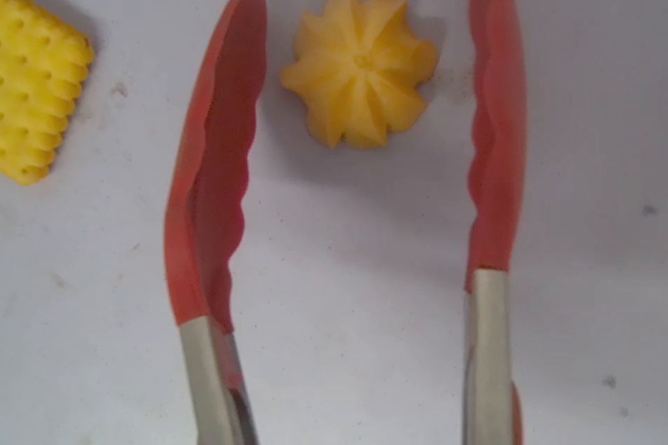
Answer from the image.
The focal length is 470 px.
Q: Which way, rightward or leftward in the camera's view, must the square located at (20, 83) be slid to knock into the star located at (357, 76)?
A: rightward
Q: If sunlight bounced off a mirror at the star located at (357, 76) and landed on the square located at (20, 83), which way in the frame would the reflected light travel, left or right?
A: left
